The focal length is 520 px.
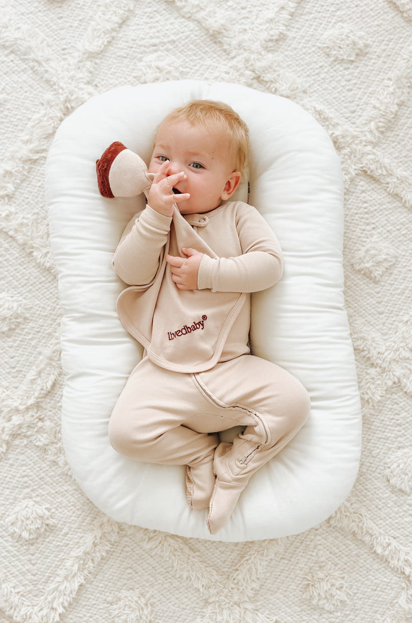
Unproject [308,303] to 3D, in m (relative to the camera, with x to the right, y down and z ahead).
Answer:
(0.23, -0.02, 1.17)

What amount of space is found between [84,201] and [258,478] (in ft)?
2.38

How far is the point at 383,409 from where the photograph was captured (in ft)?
4.19

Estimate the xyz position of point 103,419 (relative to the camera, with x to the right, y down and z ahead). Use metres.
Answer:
(-0.22, 0.24, 1.15)

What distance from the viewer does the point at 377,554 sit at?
48.6 inches

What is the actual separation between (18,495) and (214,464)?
0.49m

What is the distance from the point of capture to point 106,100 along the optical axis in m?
1.19

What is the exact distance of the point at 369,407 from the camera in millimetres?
1279

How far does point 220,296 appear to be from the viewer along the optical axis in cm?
113

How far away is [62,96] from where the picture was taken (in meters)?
1.30

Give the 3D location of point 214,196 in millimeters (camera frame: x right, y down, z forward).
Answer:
(18, -246, 1117)

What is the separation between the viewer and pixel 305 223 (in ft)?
3.86

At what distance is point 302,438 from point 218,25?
1035mm

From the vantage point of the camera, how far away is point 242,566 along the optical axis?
122 centimetres

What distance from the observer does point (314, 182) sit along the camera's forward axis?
118 centimetres

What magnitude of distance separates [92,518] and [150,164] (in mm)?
826

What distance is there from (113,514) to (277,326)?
55 centimetres

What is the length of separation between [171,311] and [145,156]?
38 cm
